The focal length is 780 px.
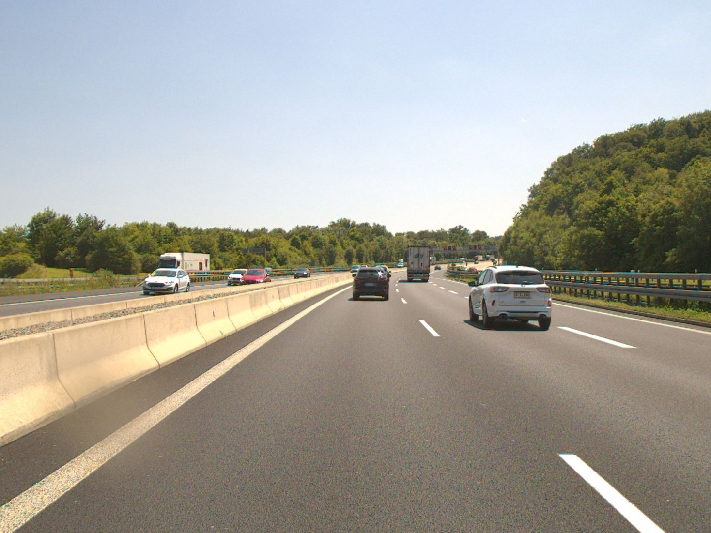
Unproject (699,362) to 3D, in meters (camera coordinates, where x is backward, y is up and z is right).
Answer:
(-13.36, -1.59, 5.94)

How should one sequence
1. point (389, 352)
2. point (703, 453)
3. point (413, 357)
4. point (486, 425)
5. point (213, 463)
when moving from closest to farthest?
point (213, 463) < point (703, 453) < point (486, 425) < point (413, 357) < point (389, 352)

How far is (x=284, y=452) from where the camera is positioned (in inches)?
258

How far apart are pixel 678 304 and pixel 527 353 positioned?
15.8m

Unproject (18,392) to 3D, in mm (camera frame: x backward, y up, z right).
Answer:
(-7380, -1123, -3139)

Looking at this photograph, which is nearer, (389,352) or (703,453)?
(703,453)

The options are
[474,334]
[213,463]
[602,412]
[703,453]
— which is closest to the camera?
[213,463]

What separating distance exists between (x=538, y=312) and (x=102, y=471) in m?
15.0

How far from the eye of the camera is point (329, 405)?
28.9 feet

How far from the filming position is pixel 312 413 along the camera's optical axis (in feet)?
27.5

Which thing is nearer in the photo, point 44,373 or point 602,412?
point 44,373

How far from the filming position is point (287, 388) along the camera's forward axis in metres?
10.2

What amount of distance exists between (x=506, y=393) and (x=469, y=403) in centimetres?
96

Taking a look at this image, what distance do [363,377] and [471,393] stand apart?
1960 millimetres

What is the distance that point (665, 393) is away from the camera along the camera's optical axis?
982 cm

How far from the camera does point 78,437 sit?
718 cm

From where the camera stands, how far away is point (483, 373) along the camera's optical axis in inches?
460

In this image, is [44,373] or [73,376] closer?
[44,373]

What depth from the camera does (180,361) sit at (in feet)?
42.0

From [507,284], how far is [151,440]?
14.0 metres

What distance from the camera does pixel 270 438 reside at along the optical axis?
7132 mm

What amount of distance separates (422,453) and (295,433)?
1.38 m

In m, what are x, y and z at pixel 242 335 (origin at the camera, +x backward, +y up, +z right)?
(-17.99, -1.51, -2.58)
